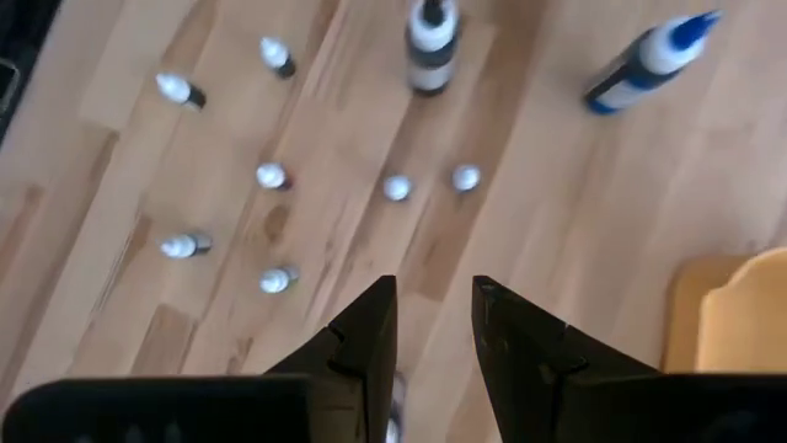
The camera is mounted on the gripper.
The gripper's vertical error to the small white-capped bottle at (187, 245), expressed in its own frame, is 6.6 centimetres down.
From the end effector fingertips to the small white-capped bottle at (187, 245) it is 25.7 centimetres.
